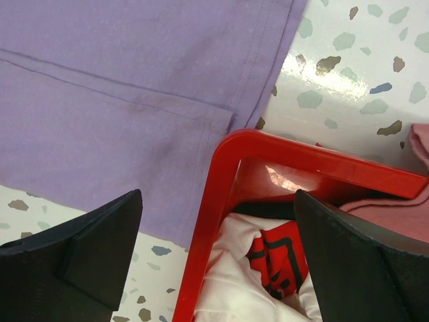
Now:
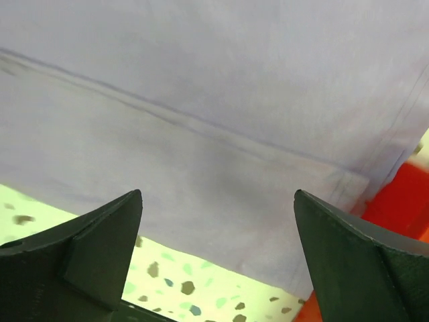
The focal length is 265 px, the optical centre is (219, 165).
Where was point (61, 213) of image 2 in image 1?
out of view
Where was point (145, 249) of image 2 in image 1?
hidden
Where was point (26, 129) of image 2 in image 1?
out of view
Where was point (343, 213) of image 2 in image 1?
on the gripper
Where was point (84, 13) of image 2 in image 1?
out of view
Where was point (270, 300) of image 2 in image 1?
[167, 291]
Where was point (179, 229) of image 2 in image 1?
hidden
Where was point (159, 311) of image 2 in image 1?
hidden
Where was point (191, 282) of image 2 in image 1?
hidden
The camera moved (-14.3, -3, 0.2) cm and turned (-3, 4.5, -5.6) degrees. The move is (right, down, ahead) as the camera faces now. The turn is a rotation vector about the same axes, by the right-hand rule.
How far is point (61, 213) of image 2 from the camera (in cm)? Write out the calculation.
In image 1: out of view, so can't triangulate
Estimated depth: about 24.9 cm
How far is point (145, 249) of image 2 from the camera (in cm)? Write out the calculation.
In image 1: hidden, so can't triangulate
Estimated depth: about 26.0 cm
